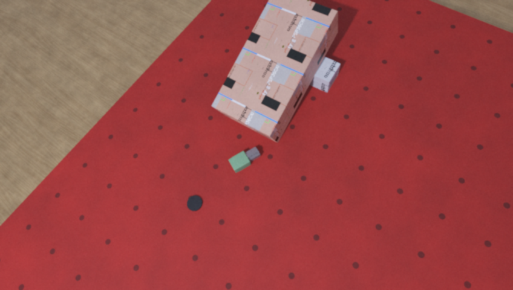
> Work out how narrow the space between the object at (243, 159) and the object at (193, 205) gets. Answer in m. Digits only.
0.050
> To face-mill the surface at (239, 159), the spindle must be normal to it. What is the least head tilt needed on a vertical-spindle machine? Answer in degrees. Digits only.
0
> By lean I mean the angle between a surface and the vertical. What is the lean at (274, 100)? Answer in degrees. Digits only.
75
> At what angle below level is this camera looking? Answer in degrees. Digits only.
67
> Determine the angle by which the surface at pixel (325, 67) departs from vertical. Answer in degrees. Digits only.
90
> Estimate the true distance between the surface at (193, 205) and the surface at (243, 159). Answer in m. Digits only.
0.079
